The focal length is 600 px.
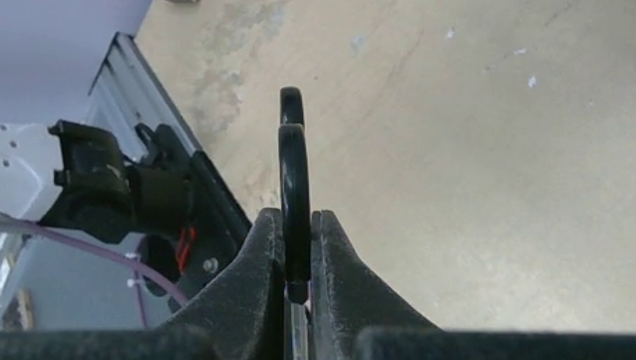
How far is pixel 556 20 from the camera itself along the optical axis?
1.151 feet

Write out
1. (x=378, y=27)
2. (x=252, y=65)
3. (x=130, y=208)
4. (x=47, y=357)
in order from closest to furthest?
(x=47, y=357) → (x=378, y=27) → (x=130, y=208) → (x=252, y=65)

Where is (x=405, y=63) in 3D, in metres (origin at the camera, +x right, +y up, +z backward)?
(0.062, 0.084, -0.428)

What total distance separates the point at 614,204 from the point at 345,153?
0.198 metres

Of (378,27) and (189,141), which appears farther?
(189,141)

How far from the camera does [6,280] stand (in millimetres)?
915

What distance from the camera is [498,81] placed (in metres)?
0.374

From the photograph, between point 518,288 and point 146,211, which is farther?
point 146,211

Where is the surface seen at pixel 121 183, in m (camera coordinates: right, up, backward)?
(-0.165, -0.003, -0.500)

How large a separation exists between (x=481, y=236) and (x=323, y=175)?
14.6cm

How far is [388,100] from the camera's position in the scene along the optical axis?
435 millimetres

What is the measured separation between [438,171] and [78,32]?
1.735 feet

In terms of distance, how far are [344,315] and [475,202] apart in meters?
0.307

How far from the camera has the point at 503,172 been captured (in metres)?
0.364

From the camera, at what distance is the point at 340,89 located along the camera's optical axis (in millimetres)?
471

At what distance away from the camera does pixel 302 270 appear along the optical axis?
0.103 meters

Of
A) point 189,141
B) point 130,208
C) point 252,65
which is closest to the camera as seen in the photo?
point 130,208

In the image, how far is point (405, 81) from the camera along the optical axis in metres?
0.426

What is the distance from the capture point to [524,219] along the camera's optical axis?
35.2 cm

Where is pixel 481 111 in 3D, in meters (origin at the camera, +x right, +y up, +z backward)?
(0.103, 0.044, -0.380)

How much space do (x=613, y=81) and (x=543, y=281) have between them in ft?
0.380

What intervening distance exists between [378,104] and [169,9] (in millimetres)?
355

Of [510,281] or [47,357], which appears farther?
[510,281]
